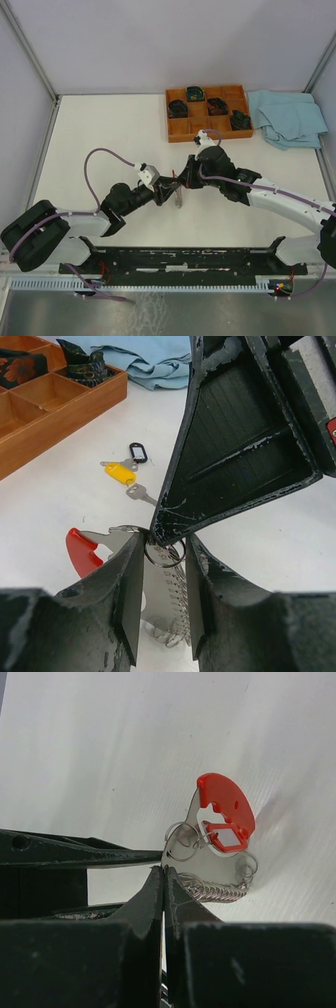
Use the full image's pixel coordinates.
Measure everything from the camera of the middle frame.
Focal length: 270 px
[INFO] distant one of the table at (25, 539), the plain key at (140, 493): the plain key
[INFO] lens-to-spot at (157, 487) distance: 368 mm
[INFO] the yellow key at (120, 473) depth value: 371 mm
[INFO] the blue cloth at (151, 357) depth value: 540 mm
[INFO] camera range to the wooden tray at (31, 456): 367 mm
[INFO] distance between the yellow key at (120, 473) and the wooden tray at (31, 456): 122 mm
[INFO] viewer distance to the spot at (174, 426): 467 mm
